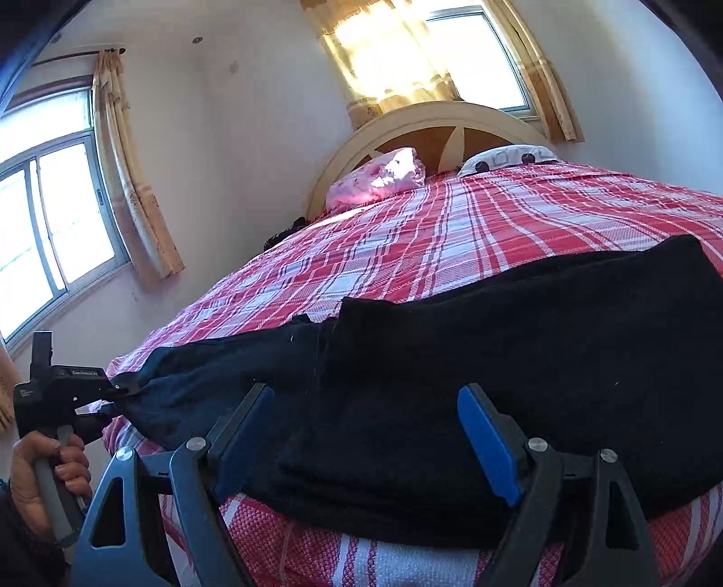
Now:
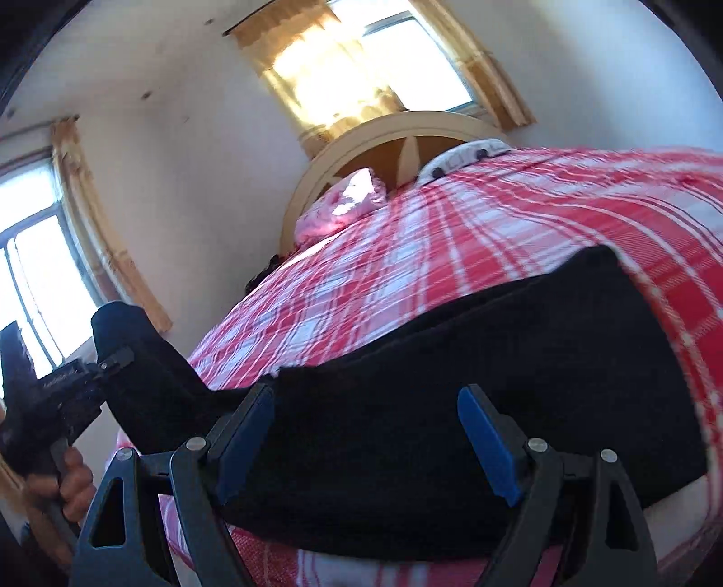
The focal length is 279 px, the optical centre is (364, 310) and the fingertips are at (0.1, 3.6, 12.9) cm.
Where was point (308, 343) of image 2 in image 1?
[349, 293]
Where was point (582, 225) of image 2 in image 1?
[653, 228]
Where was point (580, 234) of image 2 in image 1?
[654, 234]
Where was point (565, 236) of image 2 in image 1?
[641, 232]
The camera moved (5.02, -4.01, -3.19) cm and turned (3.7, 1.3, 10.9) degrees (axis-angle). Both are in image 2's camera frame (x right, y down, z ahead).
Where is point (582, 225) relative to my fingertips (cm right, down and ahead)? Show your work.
Same point in image 1: (653, 228)
Lens distortion: too large to triangulate
Estimated depth ≈ 18.4 cm
Right of the camera ≈ 19.6 cm
Down from the camera ≈ -7.6 cm
Offset = (right, down, depth) - fingertips = (19.6, -7.6, 18.4) - (0.1, 3.6, 12.9) = (19.5, -11.2, 5.5) cm
Between the fingers? no
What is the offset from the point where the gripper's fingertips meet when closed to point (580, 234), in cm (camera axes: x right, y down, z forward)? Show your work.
Same point in image 1: (654, 234)
Lens distortion: too large to triangulate
Estimated depth ≈ 17.7 cm
Right of the camera ≈ 18.4 cm
Down from the camera ≈ -6.4 cm
Offset = (right, down, depth) - fingertips = (18.4, -6.4, 17.7) - (0.1, 3.6, 12.9) = (18.3, -10.0, 4.8) cm
Between the fingers? no
